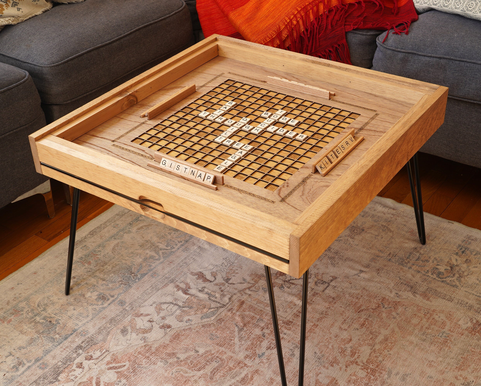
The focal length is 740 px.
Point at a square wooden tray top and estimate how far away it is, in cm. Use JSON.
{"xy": [274, 163], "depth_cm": 147.9}
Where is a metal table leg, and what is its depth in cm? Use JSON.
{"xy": [276, 327], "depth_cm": 141.3}
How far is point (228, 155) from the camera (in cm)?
150.5
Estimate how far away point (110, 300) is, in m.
1.743
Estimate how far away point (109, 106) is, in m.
1.615
